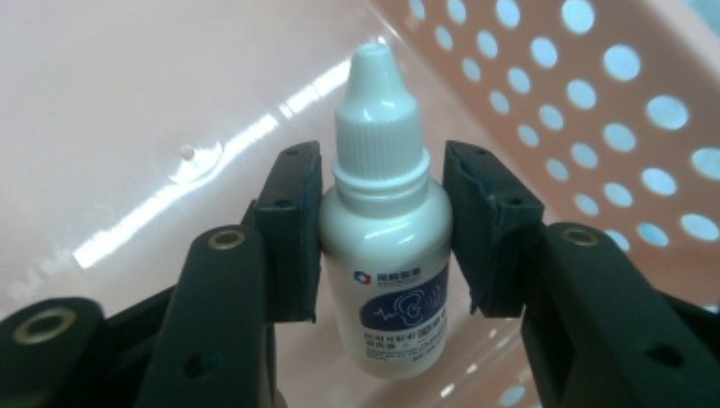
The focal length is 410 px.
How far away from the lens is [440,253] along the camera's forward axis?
9.1 centimetres

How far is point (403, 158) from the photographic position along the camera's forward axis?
0.08 meters

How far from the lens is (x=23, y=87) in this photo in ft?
0.52

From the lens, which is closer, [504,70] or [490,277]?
[490,277]

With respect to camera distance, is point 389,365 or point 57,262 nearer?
point 389,365

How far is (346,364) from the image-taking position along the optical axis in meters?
0.14

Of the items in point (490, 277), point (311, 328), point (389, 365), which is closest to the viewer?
point (490, 277)

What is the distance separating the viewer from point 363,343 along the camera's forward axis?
0.327ft

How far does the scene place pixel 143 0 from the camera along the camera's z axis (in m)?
0.17

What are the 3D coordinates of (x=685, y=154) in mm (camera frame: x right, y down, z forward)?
(76, -12, 93)

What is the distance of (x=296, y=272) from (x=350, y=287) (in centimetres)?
1.6

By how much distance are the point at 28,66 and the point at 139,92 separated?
0.149ft

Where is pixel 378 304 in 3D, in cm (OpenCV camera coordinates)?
(0.4, 2.2, 9.1)

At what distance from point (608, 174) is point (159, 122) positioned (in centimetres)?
15.7

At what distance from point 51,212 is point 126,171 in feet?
0.10

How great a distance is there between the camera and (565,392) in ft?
0.20

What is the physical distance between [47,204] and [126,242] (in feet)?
0.11

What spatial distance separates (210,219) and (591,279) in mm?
129

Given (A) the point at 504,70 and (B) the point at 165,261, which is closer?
(A) the point at 504,70

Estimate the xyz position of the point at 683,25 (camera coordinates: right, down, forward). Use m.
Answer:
(0.063, -0.035, 0.078)

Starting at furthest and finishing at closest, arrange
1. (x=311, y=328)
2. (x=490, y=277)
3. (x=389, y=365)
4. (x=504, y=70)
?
(x=311, y=328) > (x=504, y=70) > (x=389, y=365) > (x=490, y=277)

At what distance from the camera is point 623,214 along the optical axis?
123 millimetres

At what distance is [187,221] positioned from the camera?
15.2cm
